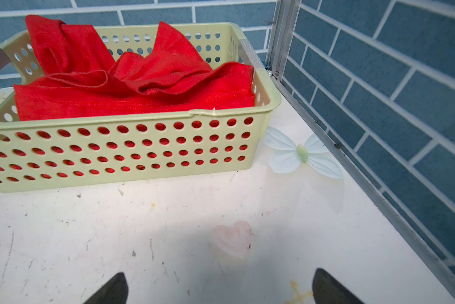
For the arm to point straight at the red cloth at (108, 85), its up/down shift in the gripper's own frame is 7.7 cm up.
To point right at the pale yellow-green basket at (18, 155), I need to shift 17.5 cm left and 2.5 cm up.
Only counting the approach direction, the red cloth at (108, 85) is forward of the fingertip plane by 11.7 cm.
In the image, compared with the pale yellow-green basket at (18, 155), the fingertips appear lower.
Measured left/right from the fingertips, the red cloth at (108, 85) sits 9.6 cm left.
